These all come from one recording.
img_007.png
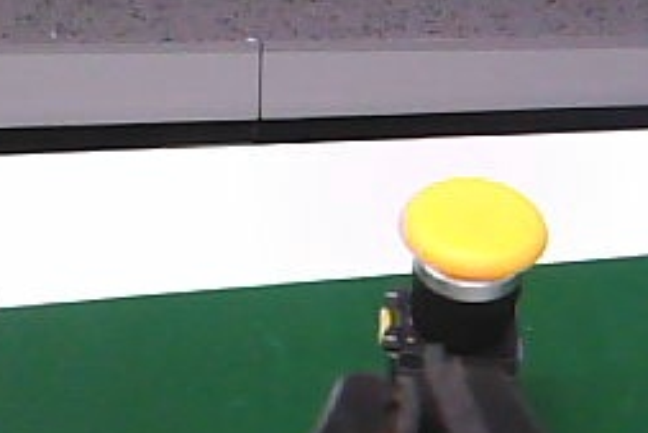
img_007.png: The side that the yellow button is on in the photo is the right.
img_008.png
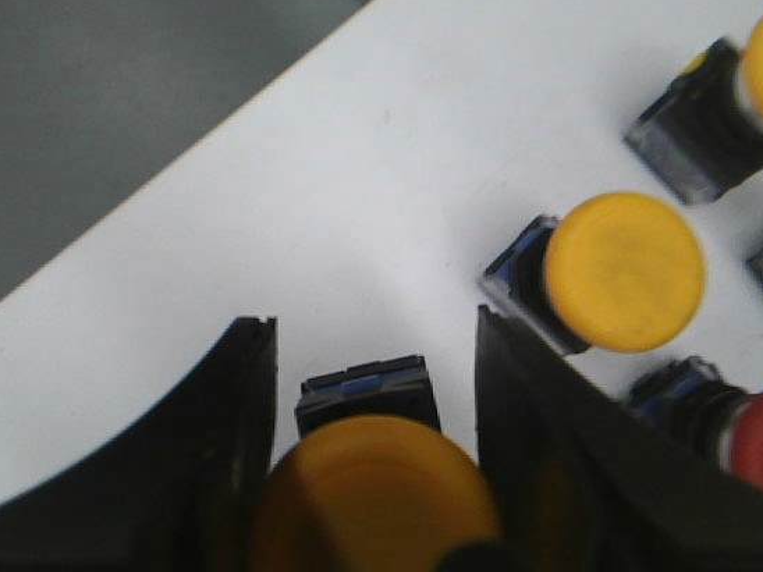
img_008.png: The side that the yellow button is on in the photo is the right.
